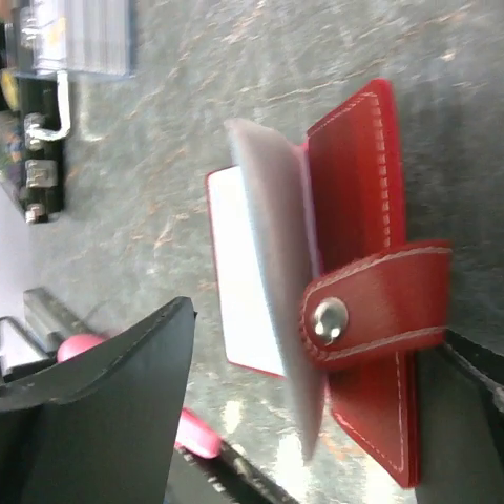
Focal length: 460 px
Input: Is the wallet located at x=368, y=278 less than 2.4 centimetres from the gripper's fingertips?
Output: No.
